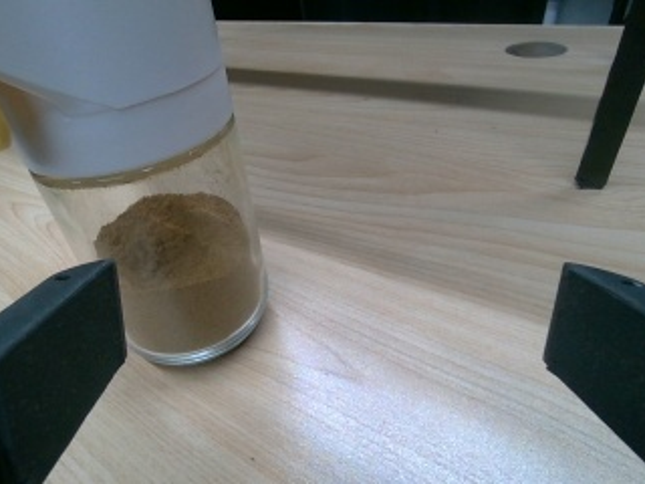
Point to a jar, then give the depth in centimeters.
=> [170, 243], 11.3 cm
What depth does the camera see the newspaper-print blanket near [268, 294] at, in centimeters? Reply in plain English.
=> I don't see a newspaper-print blanket.
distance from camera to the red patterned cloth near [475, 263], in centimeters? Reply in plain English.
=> I don't see the red patterned cloth anywhere in the frame.
